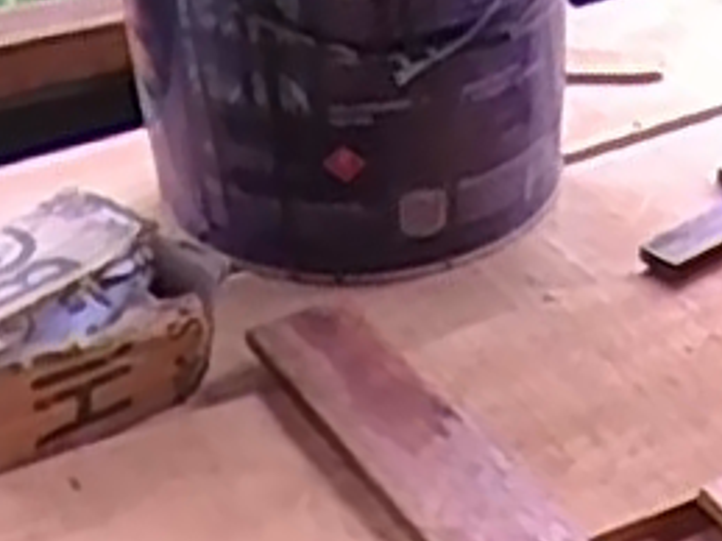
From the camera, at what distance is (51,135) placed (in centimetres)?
119.4

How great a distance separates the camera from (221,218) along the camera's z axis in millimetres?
1001

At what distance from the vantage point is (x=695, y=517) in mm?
796

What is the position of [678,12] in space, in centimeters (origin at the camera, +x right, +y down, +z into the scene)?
(22.8, -18.5, 118.5)

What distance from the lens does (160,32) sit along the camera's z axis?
0.932 m

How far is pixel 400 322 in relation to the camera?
94.5 centimetres

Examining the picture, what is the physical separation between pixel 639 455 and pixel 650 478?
0.016 meters

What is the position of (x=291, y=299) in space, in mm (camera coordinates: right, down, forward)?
(-40, 17, 966)

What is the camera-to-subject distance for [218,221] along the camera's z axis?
1.004 metres

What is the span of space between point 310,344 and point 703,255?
0.781 ft

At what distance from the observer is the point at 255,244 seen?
1006 mm

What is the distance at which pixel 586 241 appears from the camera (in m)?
1.012

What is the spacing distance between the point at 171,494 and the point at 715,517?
10.65 inches

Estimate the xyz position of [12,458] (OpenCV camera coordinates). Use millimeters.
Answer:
(-175, 95, 849)

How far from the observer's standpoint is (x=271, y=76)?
3.024ft

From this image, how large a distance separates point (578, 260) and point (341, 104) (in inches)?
7.06

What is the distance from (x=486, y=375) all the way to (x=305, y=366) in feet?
0.320
